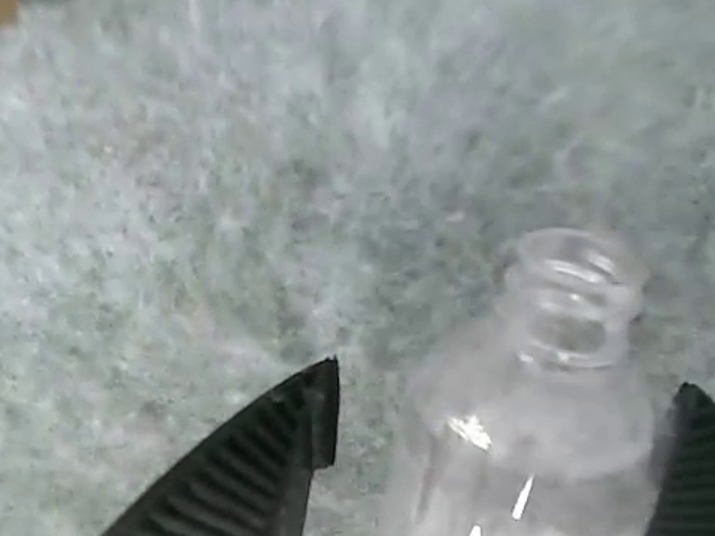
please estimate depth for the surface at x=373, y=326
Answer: 12.9 centimetres
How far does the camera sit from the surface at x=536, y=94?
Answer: 10.7 centimetres
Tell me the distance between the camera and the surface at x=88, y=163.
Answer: 12.3 centimetres
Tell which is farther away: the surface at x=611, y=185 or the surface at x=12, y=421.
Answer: The surface at x=12, y=421
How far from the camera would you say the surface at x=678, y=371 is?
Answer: 12.3 centimetres
